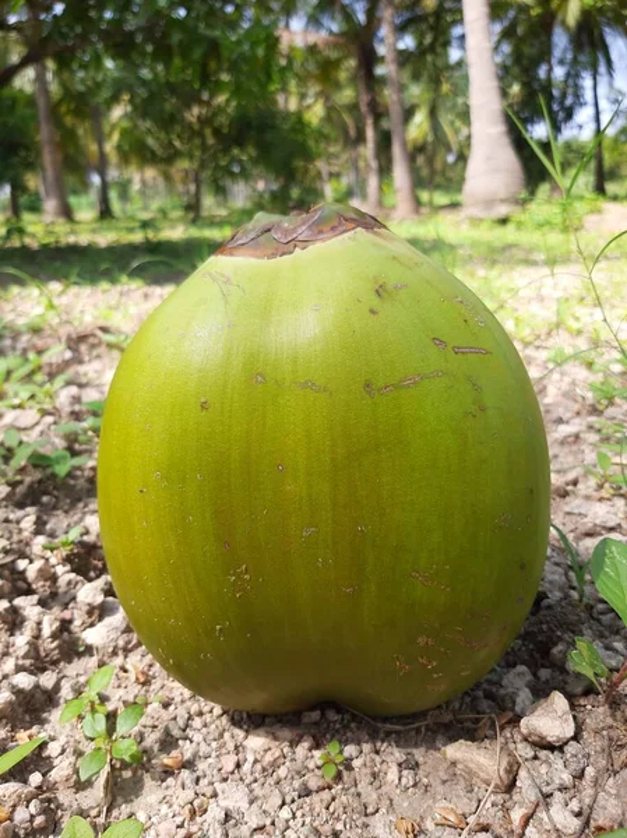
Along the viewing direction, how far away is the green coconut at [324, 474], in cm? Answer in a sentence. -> The estimated depth of the green coconut at [324, 474] from the camera is 42 cm.
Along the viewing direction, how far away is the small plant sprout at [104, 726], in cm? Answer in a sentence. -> The estimated depth of the small plant sprout at [104, 726] from the camera is 50 cm.
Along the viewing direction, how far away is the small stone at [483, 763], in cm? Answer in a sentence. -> The estimated depth of the small stone at [483, 763] from the camera is 47 cm.
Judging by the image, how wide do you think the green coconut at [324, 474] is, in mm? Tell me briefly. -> For the green coconut at [324, 474], the width is 193 mm.
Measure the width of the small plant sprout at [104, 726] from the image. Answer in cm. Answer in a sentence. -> The estimated width of the small plant sprout at [104, 726] is 4 cm.
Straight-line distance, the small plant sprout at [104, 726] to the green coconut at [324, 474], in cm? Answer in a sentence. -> The distance of the small plant sprout at [104, 726] from the green coconut at [324, 474] is about 17 cm.
